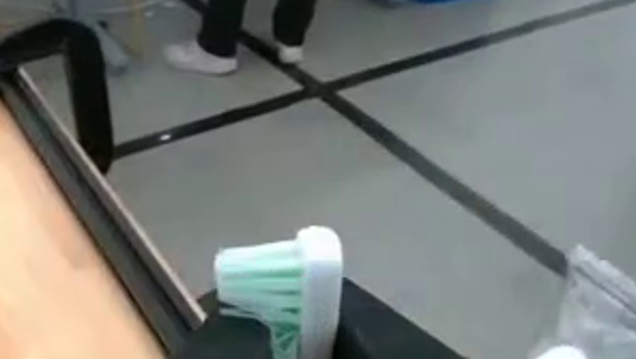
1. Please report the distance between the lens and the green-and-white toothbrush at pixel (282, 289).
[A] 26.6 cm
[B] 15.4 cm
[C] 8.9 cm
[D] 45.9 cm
C
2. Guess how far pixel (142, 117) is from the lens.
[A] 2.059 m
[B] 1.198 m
A
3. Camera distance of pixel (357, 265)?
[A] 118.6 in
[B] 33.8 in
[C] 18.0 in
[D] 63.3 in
D
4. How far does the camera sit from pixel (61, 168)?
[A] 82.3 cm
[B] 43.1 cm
B
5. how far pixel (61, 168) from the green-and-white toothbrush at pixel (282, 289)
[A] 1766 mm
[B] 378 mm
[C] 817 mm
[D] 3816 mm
B
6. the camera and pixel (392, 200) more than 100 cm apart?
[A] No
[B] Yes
B
